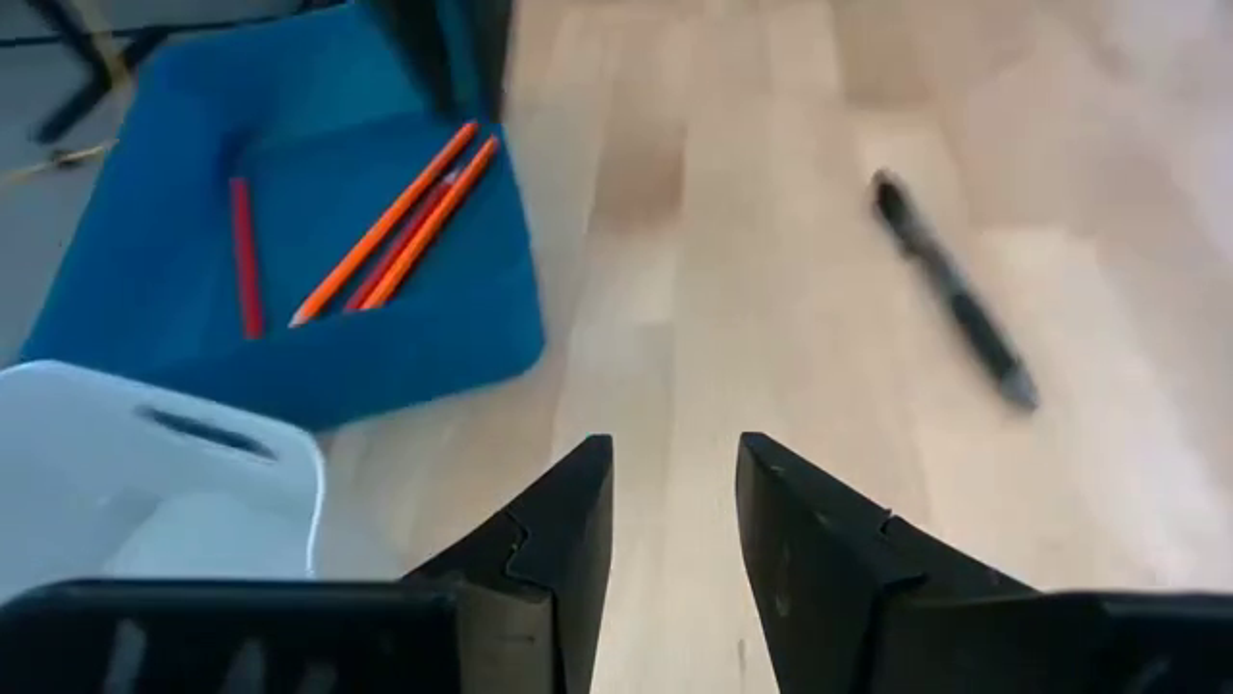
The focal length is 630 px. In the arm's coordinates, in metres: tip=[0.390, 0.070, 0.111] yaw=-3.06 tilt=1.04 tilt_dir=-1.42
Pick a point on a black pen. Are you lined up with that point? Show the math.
Black pen: at (892, 203)
Where the gripper would land if it went straight down: (699, 643)
Gap right in the image ≈ 0.109 m
Gap up in the image ≈ 0.191 m
Image right, in the arm's axes = (cos(yaw), sin(yaw)) = (cos(-3.06), sin(-3.06)) = (-0.997, -0.082)
Image up, in the arm's axes = (-sin(yaw), cos(yaw)) = (0.082, -0.997)
Move = gap right × image right + gap up × image up = 0.109 × (-0.997, -0.082) + 0.191 × (0.082, -0.997) = (-0.093, -0.199) m
Target = tip + move = (0.390, 0.070) + (-0.093, -0.199) = (0.297, -0.129) m
Length of the move = √((-0.093)² + (-0.199)²) = 0.220 m
Lined up (within 0.02 m)? 0.220 ≥ 0.02, so no
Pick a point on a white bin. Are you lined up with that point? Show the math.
White bin: at (164, 484)
Where the gripper would land if it went straight down: (699, 643)
Gap right in the image ≈ -0.203 m
Gap up in the image ≈ 0.059 m
Image right, in the arm's axes = (cos(yaw), sin(yaw)) = (cos(-3.06), sin(-3.06)) = (-0.997, -0.082)
Image up, in the arm's axes = (-sin(yaw), cos(yaw)) = (0.082, -0.997)
Move = gap right × image right + gap up × image up = -0.203 × (-0.997, -0.082) + 0.059 × (0.082, -0.997) = (0.207, -0.042) m
Target = tip + move = (0.390, 0.070) + (0.207, -0.042) = (0.597, 0.028) m
Length of the move = √(0.207² + (-0.042)²) = 0.211 m
Lined up (within 0.02 m)? 0.211 ≥ 0.02, so no
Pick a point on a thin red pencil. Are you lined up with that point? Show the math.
Thin red pencil: at (241, 203)
Where the gripper would land if it went straight down: (699, 643)
Gap right in the image ≈ -0.245 m
Gap up in the image ≈ 0.242 m
Image right, in the arm's axes = (cos(yaw), sin(yaw)) = (cos(-3.06), sin(-3.06)) = (-0.997, -0.082)
Image up, in the arm's axes = (-sin(yaw), cos(yaw)) = (0.082, -0.997)
Move = gap right × image right + gap up × image up = -0.245 × (-0.997, -0.082) + 0.242 × (0.082, -0.997) = (0.264, -0.221) m
Target = tip + move = (0.390, 0.070) + (0.264, -0.221) = (0.654, -0.151) m
Length of the move = √(0.264² + (-0.221)²) = 0.344 m
Lined up (within 0.02 m)? 0.344 ≥ 0.02, so no
